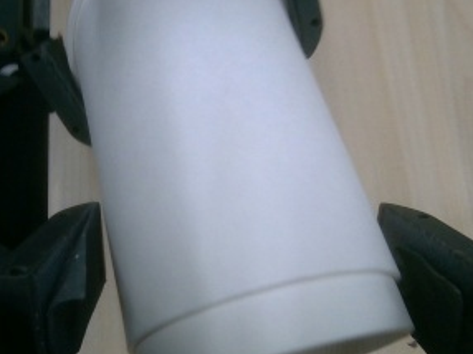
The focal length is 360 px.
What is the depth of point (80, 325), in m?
0.077
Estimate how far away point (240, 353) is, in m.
0.058
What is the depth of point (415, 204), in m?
0.195
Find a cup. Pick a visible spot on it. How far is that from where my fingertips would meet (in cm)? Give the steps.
Where the fingertips would meet: at (232, 224), depth ≈ 11.2 cm
Cup: at (219, 181), depth ≈ 6.9 cm
Ahead = object depth − fingertip depth = 6.9 − 11.2 = -4.3 cm
Right of the fingertips ≈ -0.6 cm
Down from the fingertips ≈ -1.1 cm
Distance = √(ahead² + right² + down²) = √((-4.3)² + (-0.6)² + (-1.1)²) = 4.5 cm
